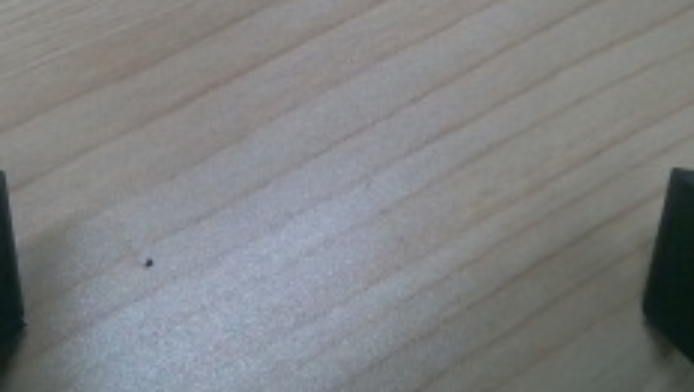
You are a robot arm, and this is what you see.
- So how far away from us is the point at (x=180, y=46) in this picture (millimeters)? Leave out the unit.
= 124
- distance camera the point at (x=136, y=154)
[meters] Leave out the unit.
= 0.114
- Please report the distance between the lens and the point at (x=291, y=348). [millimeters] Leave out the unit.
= 105
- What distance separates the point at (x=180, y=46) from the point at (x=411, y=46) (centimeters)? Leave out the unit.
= 4.5
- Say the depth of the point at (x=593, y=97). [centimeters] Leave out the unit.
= 12.9
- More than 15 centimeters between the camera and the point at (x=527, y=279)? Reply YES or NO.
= NO
